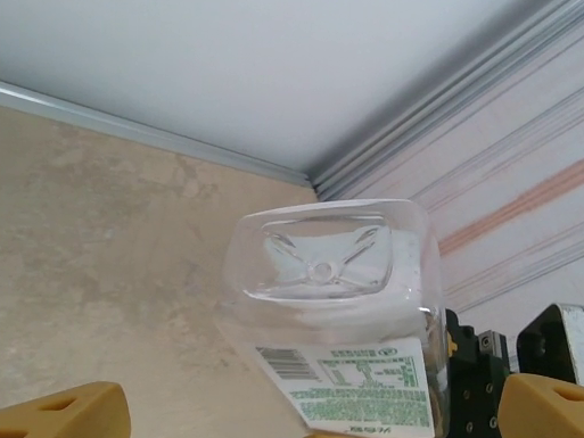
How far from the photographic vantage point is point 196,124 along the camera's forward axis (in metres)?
0.793

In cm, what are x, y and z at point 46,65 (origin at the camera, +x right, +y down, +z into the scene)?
(-32.4, -20.2, 59.9)

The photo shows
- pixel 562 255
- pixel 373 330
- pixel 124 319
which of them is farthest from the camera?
pixel 562 255

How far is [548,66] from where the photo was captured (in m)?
0.740

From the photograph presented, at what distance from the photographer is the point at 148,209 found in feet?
1.931

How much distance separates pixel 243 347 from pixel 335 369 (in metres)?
0.030

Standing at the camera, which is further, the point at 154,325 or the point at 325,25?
the point at 325,25

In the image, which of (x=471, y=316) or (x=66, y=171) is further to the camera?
(x=471, y=316)

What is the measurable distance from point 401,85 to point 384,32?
0.532ft

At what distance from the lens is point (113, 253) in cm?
51.5

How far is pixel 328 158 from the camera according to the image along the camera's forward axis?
1.004 meters

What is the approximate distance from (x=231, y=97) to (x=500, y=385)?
2.153 ft

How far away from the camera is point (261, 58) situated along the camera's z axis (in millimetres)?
711

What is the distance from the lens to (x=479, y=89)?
2.655 feet

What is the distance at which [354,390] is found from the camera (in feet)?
0.494

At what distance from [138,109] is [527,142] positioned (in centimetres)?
64.9

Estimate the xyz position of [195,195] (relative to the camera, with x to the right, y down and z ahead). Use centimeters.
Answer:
(-14.4, -3.5, 67.0)

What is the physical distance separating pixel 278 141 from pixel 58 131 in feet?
1.482

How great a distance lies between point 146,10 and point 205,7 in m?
0.076

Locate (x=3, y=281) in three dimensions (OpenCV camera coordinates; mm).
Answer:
(-267, 58, 414)

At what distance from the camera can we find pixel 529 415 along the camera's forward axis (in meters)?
0.079

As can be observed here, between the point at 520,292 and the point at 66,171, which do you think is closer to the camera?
the point at 66,171

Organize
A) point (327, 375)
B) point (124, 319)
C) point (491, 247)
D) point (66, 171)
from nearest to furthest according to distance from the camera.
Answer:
point (327, 375)
point (124, 319)
point (66, 171)
point (491, 247)
